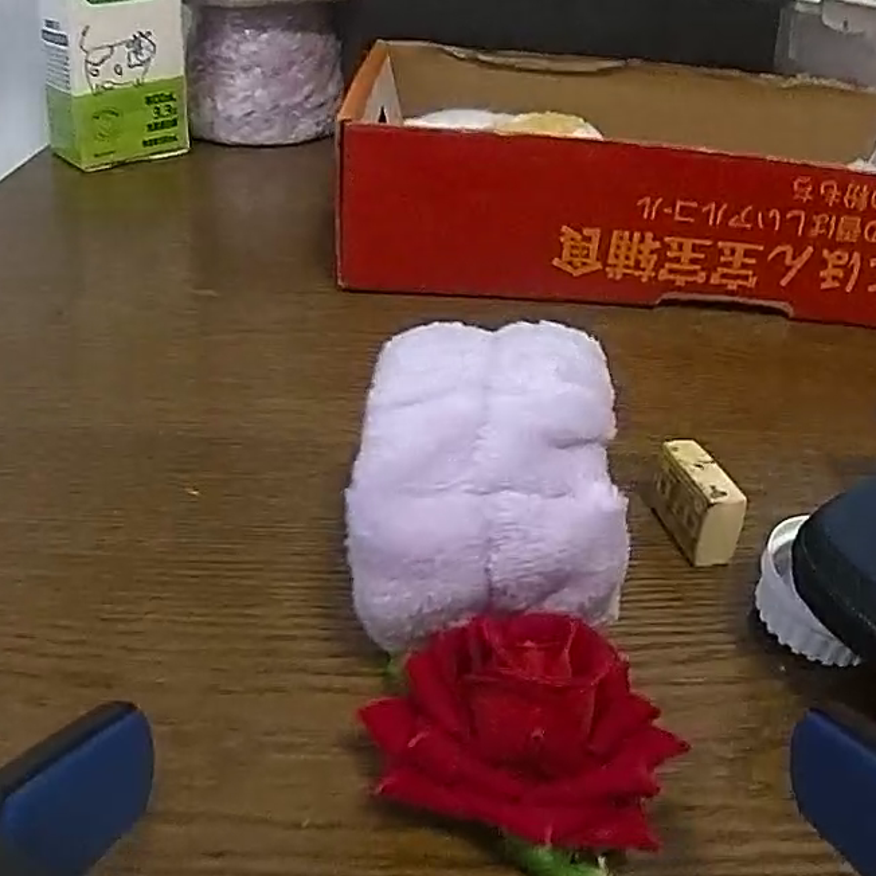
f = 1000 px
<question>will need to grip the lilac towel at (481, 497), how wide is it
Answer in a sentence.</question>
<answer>Edge to edge, the lilac towel at (481, 497) spans 5.1 cm.</answer>
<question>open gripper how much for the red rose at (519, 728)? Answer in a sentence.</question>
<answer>The red rose at (519, 728) has a width of 5.1 cm.</answer>
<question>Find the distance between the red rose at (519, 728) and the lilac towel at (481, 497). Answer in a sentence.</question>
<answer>Going straight from the red rose at (519, 728) to the lilac towel at (481, 497) covers 4.6 cm.</answer>
